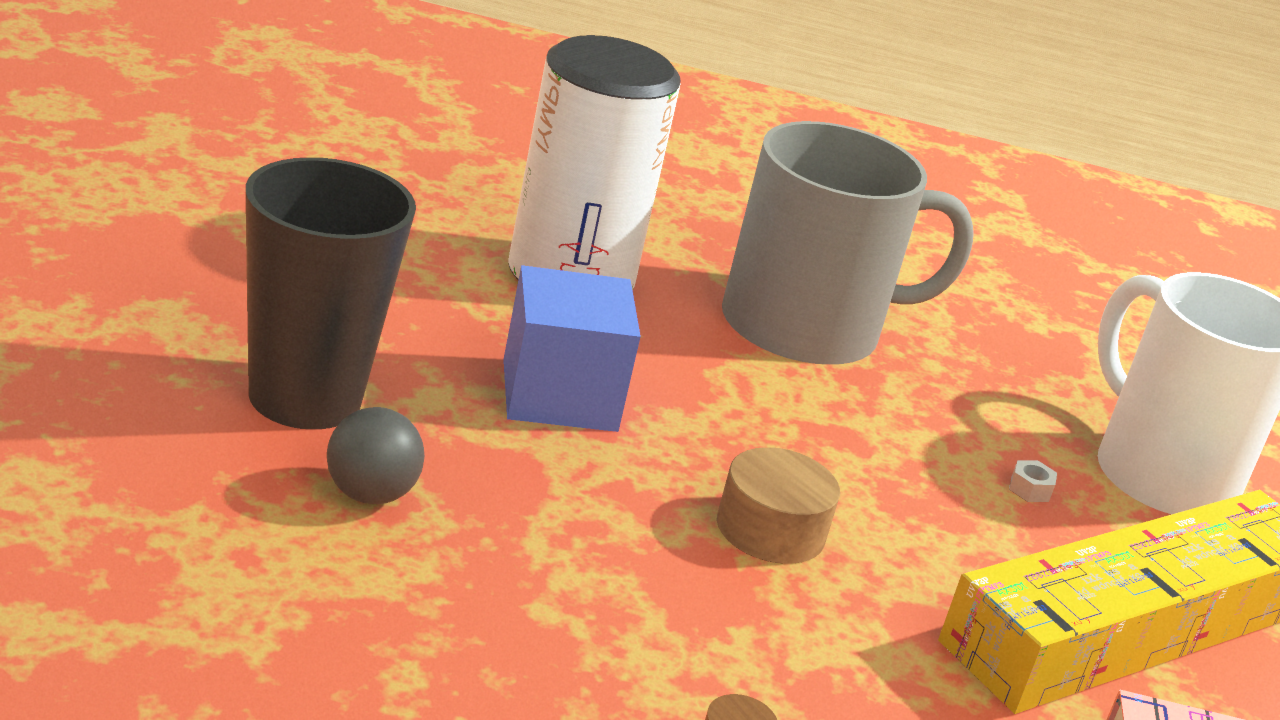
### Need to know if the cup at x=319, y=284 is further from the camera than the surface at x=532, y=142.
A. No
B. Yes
A.

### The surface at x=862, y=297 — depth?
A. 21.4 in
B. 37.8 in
B.

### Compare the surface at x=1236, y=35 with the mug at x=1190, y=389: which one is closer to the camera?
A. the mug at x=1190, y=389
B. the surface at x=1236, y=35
A.

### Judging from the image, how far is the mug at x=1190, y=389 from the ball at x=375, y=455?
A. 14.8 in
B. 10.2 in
A.

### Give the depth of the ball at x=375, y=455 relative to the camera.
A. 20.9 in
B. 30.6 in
B.

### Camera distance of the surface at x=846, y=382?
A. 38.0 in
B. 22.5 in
A.

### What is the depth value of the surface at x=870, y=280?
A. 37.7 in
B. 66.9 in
A.

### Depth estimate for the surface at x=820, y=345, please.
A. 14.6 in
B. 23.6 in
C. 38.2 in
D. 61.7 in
C.

